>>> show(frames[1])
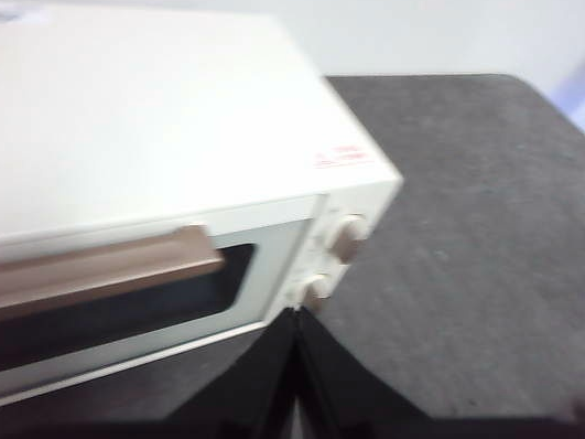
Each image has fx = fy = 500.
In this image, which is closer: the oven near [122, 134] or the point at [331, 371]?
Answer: the point at [331, 371]
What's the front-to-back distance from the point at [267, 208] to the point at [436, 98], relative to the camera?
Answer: 585mm
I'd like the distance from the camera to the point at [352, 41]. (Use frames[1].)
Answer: 796mm
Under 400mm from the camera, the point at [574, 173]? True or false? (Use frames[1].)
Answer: false
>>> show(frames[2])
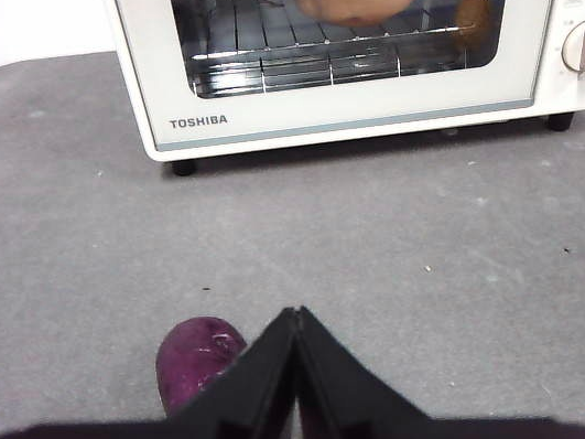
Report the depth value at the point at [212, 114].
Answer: 373mm
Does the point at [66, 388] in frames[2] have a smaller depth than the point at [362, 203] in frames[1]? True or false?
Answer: true
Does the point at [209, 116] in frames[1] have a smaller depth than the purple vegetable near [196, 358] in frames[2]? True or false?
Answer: false
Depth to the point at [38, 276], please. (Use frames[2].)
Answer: 330mm
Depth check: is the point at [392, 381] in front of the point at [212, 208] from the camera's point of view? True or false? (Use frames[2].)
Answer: true
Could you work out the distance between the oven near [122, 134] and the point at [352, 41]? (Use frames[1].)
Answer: 587mm
